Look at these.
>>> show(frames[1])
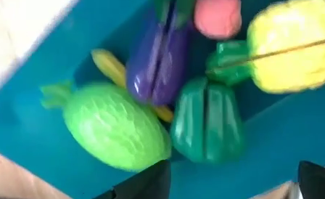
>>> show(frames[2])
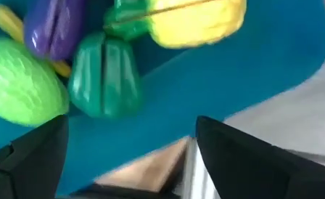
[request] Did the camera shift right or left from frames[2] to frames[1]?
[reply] left
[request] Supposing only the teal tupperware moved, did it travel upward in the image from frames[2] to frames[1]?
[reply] no
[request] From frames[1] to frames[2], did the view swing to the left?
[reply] no
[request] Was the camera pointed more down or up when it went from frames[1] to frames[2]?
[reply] down
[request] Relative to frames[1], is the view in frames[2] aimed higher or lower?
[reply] lower
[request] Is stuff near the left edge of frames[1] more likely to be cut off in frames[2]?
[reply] yes
